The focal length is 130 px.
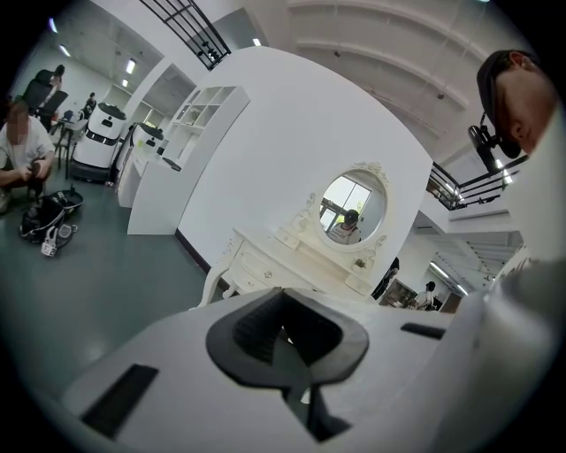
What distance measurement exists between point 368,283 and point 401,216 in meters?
0.546

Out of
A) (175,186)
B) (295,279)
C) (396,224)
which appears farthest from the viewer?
(175,186)

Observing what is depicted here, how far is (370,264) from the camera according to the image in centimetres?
79.7

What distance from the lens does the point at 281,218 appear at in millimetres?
1015

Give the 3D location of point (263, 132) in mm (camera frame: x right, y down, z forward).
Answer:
(-183, -879, 1123)

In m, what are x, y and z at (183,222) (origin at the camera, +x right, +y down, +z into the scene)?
(-1.168, -0.016, 1.368)

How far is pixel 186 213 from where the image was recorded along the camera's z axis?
1.362m

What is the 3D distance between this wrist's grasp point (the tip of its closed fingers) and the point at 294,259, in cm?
61.8

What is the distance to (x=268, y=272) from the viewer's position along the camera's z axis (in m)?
0.577

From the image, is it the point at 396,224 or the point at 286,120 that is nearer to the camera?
the point at 396,224

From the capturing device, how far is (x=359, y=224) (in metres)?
0.871

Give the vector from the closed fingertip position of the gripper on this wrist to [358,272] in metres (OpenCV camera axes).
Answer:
(0.483, 0.263, 0.651)

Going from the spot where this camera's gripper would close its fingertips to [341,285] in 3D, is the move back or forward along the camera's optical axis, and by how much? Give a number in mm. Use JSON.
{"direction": "forward", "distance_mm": 609}

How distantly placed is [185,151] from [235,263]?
6.020ft

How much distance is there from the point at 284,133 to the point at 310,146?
291 mm

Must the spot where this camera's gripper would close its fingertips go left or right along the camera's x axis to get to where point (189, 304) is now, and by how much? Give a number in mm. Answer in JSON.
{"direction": "left", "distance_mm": 704}

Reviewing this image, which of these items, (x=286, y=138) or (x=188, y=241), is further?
(x=188, y=241)

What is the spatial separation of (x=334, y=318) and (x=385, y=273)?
1.061 meters

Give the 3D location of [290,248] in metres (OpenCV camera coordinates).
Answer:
(0.053, 0.157, 0.850)

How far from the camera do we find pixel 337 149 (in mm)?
913

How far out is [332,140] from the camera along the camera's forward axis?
926 mm

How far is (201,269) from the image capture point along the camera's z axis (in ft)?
4.010

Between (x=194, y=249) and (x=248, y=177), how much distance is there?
38.33 inches

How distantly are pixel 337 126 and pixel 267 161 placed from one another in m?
0.671

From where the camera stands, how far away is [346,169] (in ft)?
2.869

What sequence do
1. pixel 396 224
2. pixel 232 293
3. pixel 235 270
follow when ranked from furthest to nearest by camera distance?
1. pixel 232 293
2. pixel 396 224
3. pixel 235 270

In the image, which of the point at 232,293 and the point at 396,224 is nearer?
the point at 396,224
